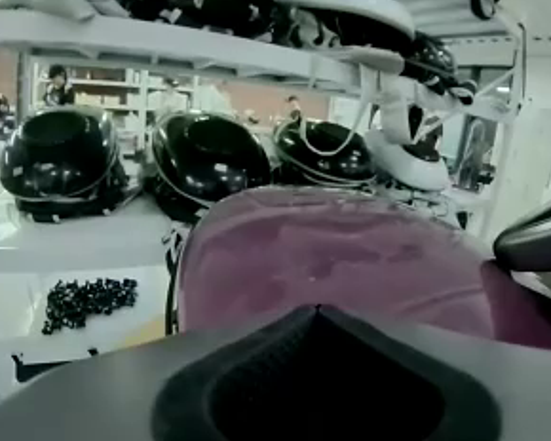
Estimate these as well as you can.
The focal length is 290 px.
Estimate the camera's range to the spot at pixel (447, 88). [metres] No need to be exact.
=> About 0.75 metres.
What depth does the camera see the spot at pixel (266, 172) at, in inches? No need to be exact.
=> About 31 inches.
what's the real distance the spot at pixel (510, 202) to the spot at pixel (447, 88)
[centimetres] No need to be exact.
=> About 363 centimetres.
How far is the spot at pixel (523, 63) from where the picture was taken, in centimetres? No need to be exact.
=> About 93 centimetres.
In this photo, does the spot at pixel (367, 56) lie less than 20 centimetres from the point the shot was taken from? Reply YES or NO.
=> NO.
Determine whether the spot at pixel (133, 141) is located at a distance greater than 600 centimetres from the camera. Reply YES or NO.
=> NO.
